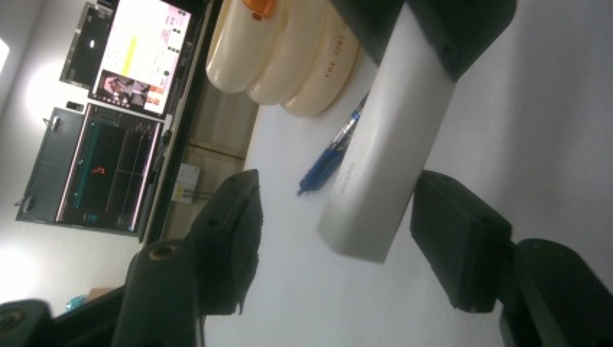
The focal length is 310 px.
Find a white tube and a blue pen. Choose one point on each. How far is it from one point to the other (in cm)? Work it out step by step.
White tube: at (382, 166), depth ~ 9.0 cm
Blue pen: at (326, 164), depth ~ 22.7 cm
Offset across the image ~ 0.9 cm
Depth offset = 22.7 - 9.0 = 13.7 cm
Straight-line distance = sqrt(offset across the image**2 + depth offset**2) = sqrt(0.9**2 + 13.7**2) = 13.7 cm
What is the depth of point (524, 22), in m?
0.127
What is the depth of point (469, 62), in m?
0.082
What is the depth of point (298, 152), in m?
0.293
